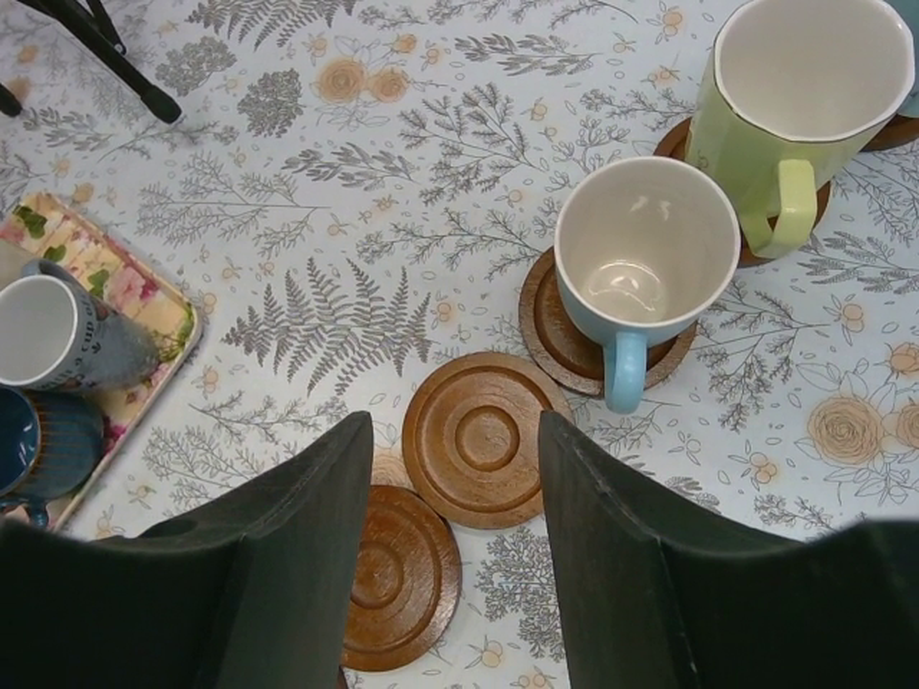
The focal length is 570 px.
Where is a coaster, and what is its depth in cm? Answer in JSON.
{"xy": [470, 429], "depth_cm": 35.8}
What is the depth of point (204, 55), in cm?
47.7
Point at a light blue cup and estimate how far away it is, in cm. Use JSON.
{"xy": [646, 230], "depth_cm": 31.0}
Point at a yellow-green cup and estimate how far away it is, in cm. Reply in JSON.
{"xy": [806, 79], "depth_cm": 27.7}
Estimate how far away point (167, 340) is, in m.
0.417
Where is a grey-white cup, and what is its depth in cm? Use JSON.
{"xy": [78, 338], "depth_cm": 32.8}
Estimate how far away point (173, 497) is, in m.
0.393
